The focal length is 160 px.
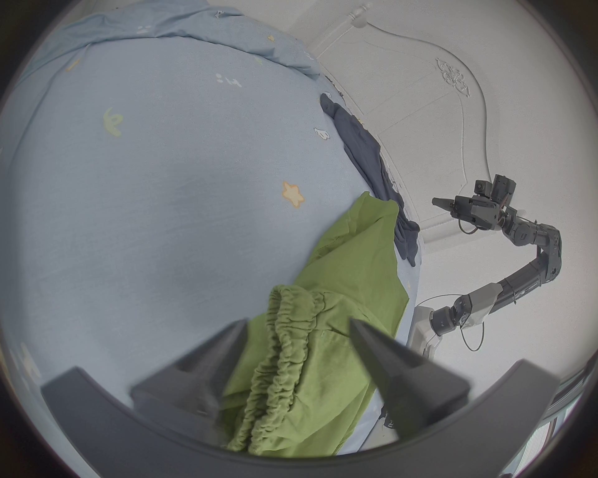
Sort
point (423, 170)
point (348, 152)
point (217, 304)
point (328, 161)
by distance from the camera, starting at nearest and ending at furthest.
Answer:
point (217, 304)
point (328, 161)
point (348, 152)
point (423, 170)

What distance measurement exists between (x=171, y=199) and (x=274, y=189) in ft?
0.37

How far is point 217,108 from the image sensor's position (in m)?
0.17

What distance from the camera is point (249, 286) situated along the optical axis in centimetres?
13.8

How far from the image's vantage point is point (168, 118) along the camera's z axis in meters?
0.12

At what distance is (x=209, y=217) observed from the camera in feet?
0.43

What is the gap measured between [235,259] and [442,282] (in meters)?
0.88

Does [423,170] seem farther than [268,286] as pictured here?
Yes

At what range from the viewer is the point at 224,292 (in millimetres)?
122

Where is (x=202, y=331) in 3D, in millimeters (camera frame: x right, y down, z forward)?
(-73, 70, 101)

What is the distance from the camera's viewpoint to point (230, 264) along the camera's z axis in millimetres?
132

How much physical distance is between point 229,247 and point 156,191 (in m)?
0.08

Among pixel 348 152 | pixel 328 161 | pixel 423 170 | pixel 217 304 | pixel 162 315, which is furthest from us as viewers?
pixel 423 170

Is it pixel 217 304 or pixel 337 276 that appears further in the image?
pixel 337 276

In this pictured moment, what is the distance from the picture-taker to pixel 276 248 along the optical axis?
168 millimetres

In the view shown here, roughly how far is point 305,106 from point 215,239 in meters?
0.41

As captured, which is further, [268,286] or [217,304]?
[268,286]

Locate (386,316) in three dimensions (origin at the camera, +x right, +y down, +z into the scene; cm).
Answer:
(16.5, 14.4, 26.6)

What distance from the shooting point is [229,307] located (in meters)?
0.12

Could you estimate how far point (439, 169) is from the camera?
561 millimetres

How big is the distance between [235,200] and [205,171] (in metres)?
0.04

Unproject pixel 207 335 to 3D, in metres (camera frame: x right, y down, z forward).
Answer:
(-0.070, 0.073, 0.103)

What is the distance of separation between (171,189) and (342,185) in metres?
0.29
